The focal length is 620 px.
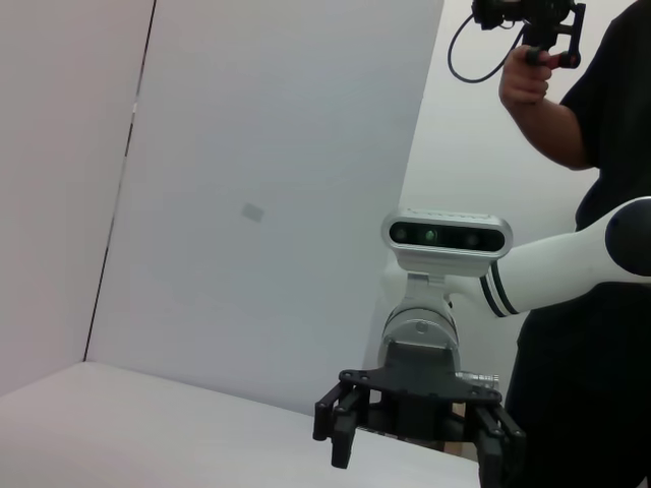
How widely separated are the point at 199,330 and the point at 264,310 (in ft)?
0.336

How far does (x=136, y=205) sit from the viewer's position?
92.4cm

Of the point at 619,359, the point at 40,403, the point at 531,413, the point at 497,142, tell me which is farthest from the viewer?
the point at 497,142

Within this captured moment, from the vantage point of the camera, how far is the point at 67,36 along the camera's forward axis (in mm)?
714

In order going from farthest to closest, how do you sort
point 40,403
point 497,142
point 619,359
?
point 497,142, point 619,359, point 40,403

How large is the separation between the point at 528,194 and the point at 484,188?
0.429 feet

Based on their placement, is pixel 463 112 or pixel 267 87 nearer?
pixel 267 87

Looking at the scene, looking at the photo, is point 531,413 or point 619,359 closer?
point 619,359

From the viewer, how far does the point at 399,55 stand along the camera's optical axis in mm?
882

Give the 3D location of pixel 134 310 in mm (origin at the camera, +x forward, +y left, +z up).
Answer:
(928, 274, -95)

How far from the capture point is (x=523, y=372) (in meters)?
1.008

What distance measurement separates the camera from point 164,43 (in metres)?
0.915

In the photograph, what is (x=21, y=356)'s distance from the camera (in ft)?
2.491

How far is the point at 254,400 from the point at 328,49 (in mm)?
520

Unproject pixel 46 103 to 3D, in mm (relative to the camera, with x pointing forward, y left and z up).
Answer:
(699, 304, 161)

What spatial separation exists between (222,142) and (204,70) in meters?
0.108

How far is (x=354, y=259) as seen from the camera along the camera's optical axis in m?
0.892

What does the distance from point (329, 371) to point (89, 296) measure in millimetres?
366

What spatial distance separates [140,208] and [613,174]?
69.2cm

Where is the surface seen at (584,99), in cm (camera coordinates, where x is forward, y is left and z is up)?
(100.2, -42.5, 23.7)

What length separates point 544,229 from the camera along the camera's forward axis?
74.41 inches

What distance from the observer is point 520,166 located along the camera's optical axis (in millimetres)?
1906

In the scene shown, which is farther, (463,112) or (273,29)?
(463,112)
